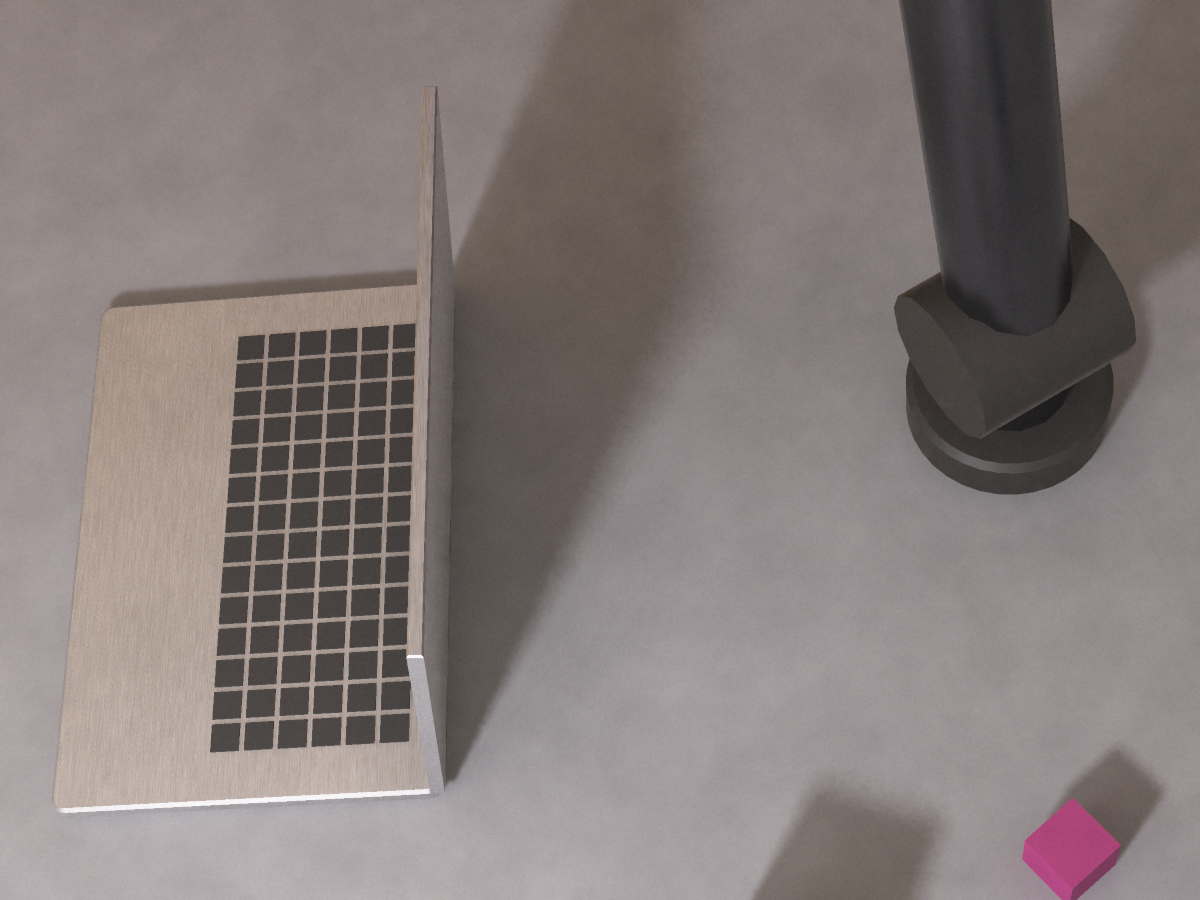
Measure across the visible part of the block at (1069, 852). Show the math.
True size ≈ 4.2 cm
Endpoints: (1042, 879), (1099, 824)
Size in the image = sqrt((1099 - 1042)^2 + (879 - 824)^2) = 79 px
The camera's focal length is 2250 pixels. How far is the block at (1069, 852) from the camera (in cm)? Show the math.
Depth = focal length * true size / size in the image = 2250 * 4.2 / 79 = 119.6 cm
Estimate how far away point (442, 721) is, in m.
1.194
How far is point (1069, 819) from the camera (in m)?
1.141
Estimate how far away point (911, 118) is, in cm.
138.3
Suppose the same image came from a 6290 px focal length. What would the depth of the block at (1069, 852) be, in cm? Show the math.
Depth = focal length * true size / size in the image = 6290 * 4.2 / 79 = 334.4 cm
